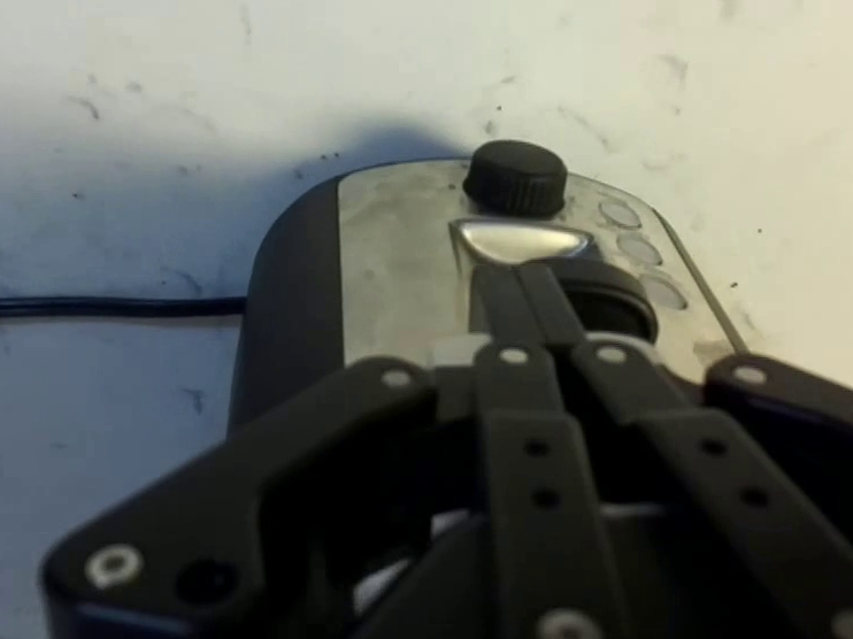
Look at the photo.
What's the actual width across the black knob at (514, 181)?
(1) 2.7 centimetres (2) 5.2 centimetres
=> (1)
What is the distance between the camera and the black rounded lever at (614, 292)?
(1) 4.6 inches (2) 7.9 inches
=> (2)
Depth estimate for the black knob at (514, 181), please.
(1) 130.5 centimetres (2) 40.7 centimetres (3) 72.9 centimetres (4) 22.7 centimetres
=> (4)
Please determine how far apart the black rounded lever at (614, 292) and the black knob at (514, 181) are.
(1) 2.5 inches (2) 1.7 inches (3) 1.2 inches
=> (2)
